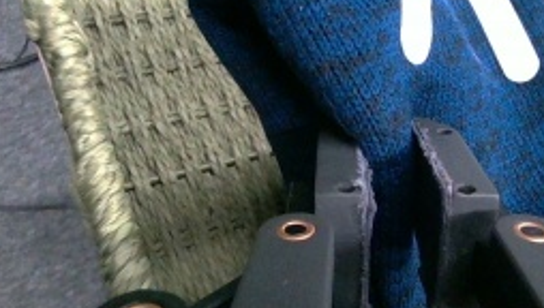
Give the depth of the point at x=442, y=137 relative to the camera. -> 0.090 metres
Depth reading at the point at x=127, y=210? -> 0.082 metres
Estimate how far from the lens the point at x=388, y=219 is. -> 0.093 metres
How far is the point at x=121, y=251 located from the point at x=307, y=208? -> 0.032 metres
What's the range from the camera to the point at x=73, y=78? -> 0.085 metres
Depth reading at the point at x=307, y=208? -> 0.086 metres
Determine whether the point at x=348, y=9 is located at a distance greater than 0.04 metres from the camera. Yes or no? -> yes
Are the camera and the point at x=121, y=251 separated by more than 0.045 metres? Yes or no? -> yes
